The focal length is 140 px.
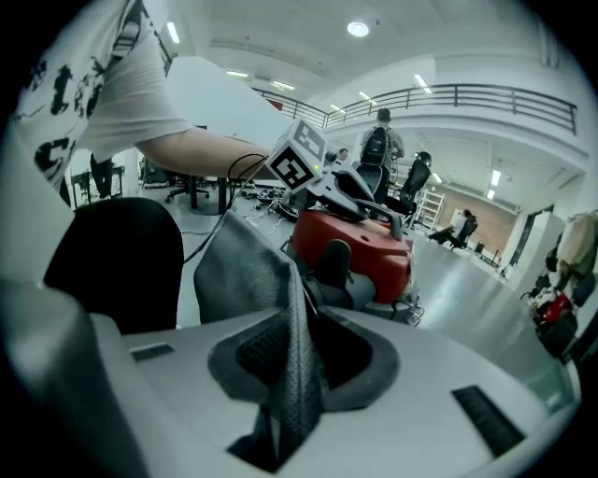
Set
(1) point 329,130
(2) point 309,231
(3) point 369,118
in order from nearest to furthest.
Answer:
(2) point 309,231 → (3) point 369,118 → (1) point 329,130

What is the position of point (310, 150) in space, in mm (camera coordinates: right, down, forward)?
(10, -122, 181)

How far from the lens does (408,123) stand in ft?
7.59

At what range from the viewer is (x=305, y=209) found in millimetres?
244

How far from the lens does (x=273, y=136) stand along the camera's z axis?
12.036 ft

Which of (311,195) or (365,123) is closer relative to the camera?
(311,195)

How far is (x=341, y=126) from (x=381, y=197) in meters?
4.58

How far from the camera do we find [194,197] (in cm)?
135.9

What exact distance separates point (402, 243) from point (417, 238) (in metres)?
2.72

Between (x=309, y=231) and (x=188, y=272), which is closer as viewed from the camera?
(x=309, y=231)

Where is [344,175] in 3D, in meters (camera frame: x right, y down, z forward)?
(0.079, -0.121, 0.257)

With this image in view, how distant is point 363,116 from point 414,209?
14.237ft

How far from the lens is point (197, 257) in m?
0.70

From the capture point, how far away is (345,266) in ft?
0.47

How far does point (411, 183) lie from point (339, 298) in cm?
200.0

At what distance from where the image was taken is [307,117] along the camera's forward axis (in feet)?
16.93

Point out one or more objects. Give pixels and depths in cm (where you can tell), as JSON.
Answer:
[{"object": "dust bag", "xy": [248, 272]}, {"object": "red vacuum cleaner", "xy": [360, 247], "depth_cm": 16.6}]

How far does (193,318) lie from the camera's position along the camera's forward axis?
0.40m
